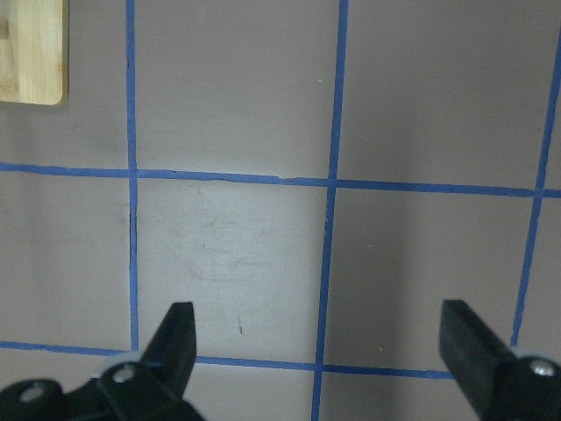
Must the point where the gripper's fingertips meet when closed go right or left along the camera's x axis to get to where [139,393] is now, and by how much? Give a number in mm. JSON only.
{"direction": "left", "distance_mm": 44}

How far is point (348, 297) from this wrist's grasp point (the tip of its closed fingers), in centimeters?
35.9

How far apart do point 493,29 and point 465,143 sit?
124 mm

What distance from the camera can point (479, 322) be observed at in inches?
4.90

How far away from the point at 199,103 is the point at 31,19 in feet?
0.67

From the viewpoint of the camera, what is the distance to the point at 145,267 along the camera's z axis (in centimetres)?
50.9

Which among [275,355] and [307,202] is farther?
[275,355]

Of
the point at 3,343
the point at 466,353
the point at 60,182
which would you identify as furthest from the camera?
the point at 3,343

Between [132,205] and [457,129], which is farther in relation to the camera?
[132,205]

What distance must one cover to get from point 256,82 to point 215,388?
388 millimetres

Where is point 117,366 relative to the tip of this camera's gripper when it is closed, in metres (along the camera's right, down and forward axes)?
(-0.053, 0.000, -0.058)

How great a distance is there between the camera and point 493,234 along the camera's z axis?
1.588 ft

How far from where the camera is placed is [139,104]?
0.47 metres

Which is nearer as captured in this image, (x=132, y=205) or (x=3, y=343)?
(x=132, y=205)

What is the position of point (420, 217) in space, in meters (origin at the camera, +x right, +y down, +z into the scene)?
(0.156, 0.009, 0.484)

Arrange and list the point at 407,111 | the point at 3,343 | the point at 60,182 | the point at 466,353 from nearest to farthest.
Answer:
the point at 466,353 < the point at 407,111 < the point at 60,182 < the point at 3,343

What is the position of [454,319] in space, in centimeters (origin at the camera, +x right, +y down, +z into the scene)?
(5.4, 3.6, 13.2)

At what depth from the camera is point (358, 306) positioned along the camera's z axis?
50.7cm

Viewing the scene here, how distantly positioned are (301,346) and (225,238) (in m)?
0.17

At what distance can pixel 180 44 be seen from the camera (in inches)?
18.13

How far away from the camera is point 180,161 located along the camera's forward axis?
48.4 centimetres

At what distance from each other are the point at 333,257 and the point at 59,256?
0.34m

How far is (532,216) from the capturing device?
0.48 m

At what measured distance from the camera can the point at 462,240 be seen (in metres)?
0.49

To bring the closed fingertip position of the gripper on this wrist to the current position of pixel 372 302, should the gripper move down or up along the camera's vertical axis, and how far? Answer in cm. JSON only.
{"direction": "down", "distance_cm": 7.6}

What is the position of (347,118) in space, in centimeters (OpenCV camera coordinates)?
(6.8, -10.3, 46.7)

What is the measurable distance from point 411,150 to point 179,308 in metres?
0.39
